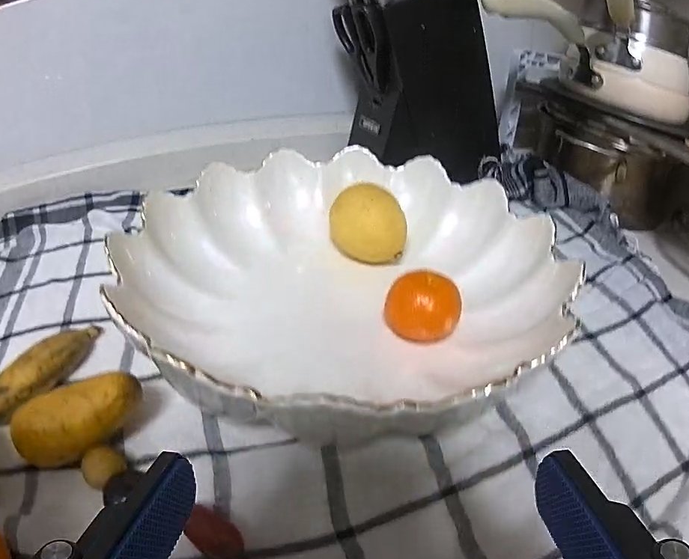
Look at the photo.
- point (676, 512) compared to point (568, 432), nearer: point (676, 512)
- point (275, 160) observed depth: 37.9 centimetres
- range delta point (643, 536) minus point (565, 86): -41.5 centimetres
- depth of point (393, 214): 34.1 centimetres
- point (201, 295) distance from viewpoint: 30.6 centimetres
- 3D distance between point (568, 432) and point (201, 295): 25.0 centimetres
